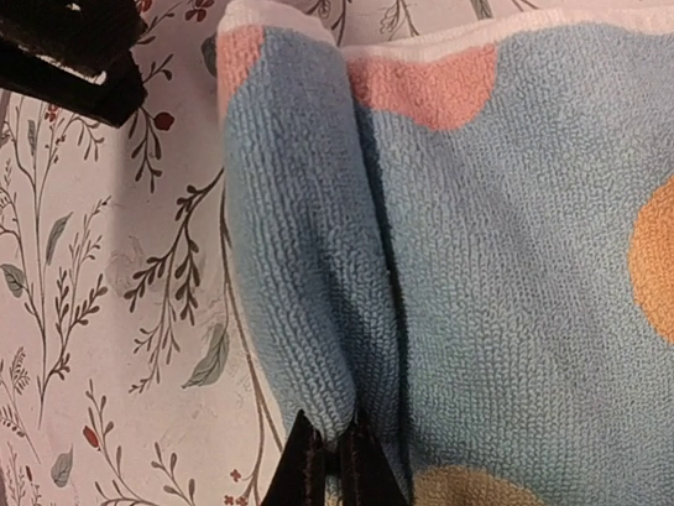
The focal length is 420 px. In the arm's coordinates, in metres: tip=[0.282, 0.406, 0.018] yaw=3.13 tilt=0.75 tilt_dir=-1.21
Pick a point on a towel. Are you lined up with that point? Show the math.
Towel: pixel (476, 210)
Going straight down, the gripper lands at: (350, 412)
Gap right in the picture: about 0.036 m
Gap up in the picture: about 0.048 m
Picture right, in the arm's axes = (cos(yaw), sin(yaw)) = (cos(3.13), sin(3.13)) = (-1.000, 0.012)
Picture up, in the arm's axes = (-sin(yaw), cos(yaw)) = (-0.012, -1.000)
Move = gap right * picture right + gap up * picture up = 0.036 * (-1.000, 0.012) + 0.048 * (-0.012, -1.000) = (-0.037, -0.048) m
Target = tip + move = (0.282, 0.406) + (-0.037, -0.048) = (0.245, 0.358) m
Distance to move = sqrt((-0.037)^2 + (-0.048)^2) = 0.061 m
Lined up (within 0.02 m)? 0.061 >= 0.02, so no
